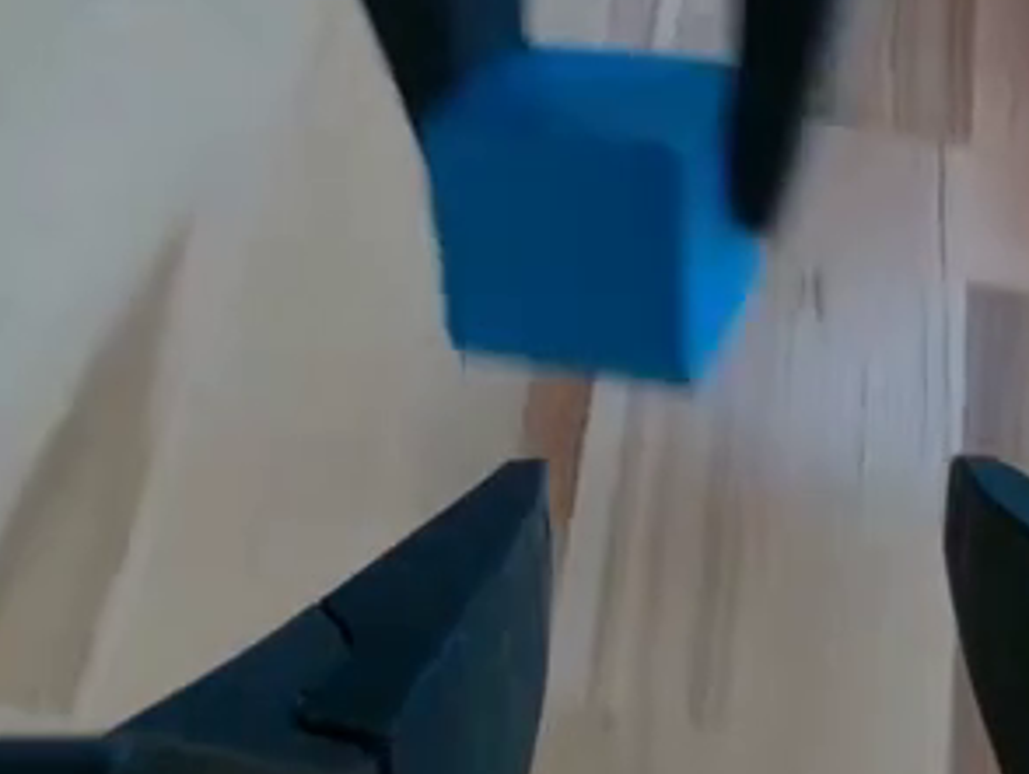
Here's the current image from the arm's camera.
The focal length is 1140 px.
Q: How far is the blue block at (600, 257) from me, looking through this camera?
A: 12 centimeters
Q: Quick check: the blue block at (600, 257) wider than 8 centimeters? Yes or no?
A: No
